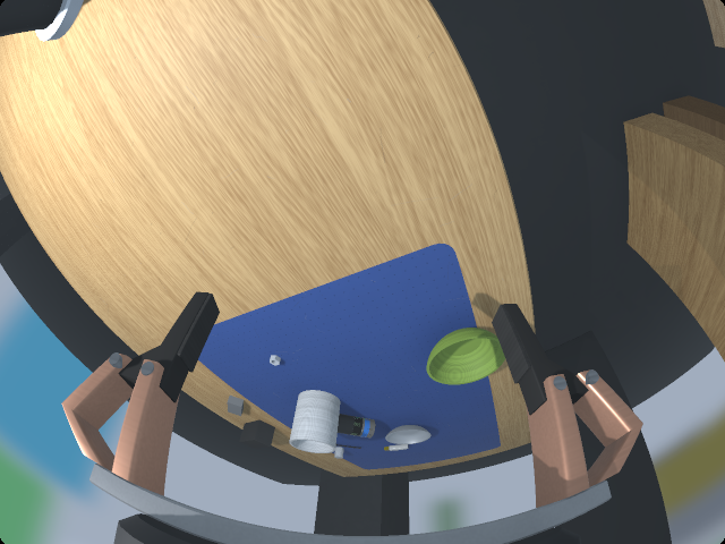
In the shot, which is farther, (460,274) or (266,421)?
(266,421)

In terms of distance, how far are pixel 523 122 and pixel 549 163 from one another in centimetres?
20.1

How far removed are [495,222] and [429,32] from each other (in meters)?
0.154

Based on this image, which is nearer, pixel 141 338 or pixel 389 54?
pixel 389 54

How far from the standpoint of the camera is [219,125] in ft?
0.562

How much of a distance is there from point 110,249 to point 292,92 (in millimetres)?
291

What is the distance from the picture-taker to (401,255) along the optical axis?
234 millimetres

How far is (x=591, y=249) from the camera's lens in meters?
1.058

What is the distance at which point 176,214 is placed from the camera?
0.217 meters

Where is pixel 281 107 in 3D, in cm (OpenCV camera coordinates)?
(-5.6, -11.4, 16.5)

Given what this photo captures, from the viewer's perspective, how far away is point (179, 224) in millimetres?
224

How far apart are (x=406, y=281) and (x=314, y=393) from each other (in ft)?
0.761

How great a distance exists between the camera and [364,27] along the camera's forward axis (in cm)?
13.1

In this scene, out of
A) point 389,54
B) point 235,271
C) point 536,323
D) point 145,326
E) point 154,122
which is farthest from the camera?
point 536,323

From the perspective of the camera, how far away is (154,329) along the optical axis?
32.6 cm

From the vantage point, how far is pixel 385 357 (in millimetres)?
319

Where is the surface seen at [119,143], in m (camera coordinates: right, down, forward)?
(-0.226, -0.120, 0.171)

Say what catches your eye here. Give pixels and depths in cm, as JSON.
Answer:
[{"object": "battery", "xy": [356, 425], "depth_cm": 40.1}, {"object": "nut", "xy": [274, 359], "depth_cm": 32.5}, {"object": "bowl", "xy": [465, 356], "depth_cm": 30.7}, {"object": "plug", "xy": [397, 447], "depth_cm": 50.7}, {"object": "mug", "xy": [315, 422], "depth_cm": 33.5}, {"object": "block", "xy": [235, 406], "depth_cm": 41.3}]
